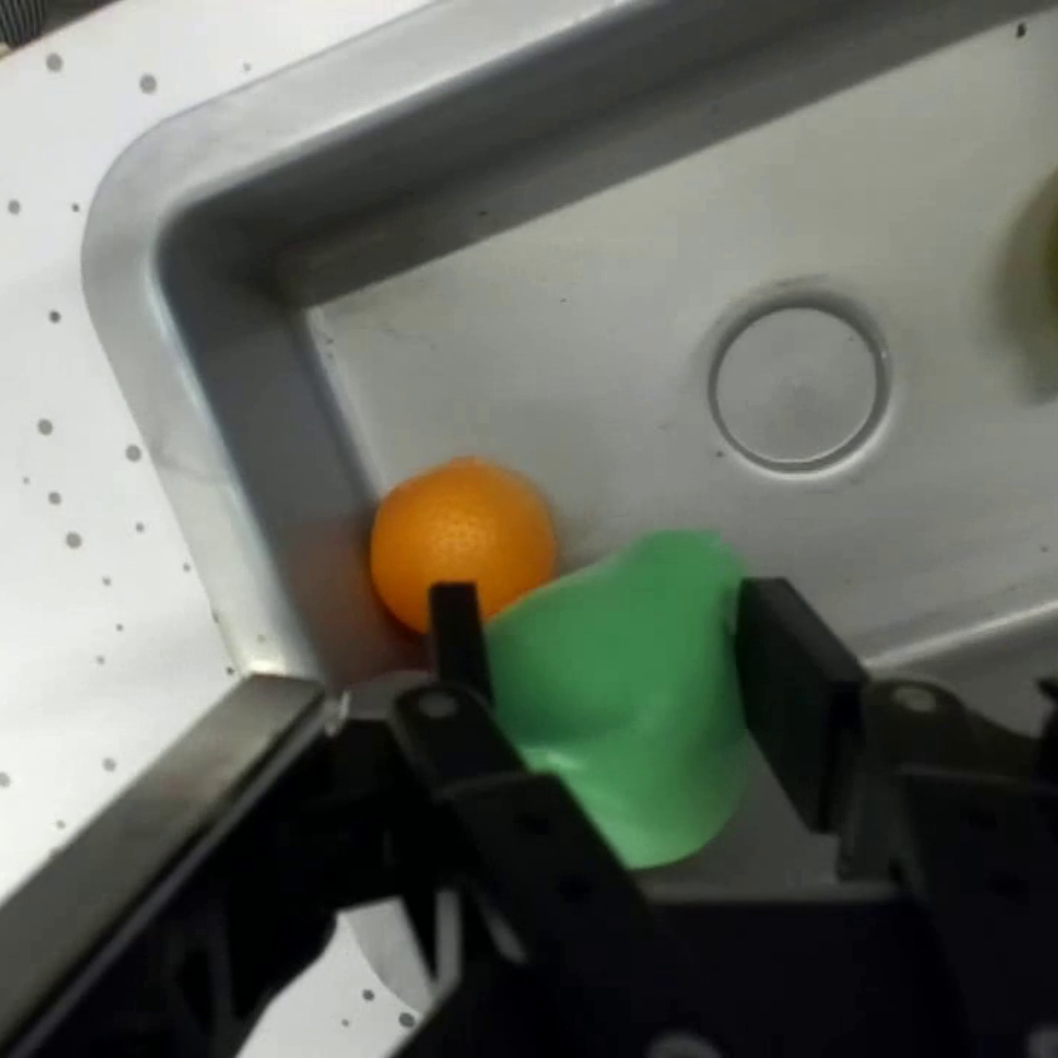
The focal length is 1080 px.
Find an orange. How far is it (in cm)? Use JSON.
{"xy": [466, 528], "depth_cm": 21.6}
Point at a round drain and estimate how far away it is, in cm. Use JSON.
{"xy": [798, 381], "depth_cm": 23.3}
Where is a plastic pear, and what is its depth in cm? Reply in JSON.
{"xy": [639, 720], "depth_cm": 13.8}
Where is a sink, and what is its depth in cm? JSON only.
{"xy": [589, 354], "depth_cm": 23.9}
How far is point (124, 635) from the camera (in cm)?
21.0
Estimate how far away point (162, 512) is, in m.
0.203
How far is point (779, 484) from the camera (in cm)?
23.8
